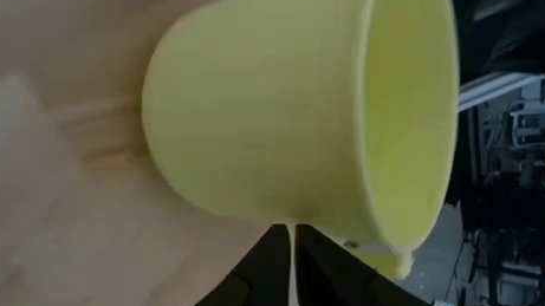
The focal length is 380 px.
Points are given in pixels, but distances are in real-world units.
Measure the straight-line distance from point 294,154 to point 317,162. They're about 0.007 meters apart.
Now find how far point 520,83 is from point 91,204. Roughly 0.436 meters in a straight line.
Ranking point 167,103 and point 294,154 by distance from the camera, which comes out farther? Point 167,103 is further away.
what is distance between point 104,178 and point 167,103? Somewhere around 0.037 meters.
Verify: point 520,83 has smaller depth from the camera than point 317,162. no
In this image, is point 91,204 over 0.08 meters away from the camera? yes
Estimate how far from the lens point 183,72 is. It's about 0.121 meters away.
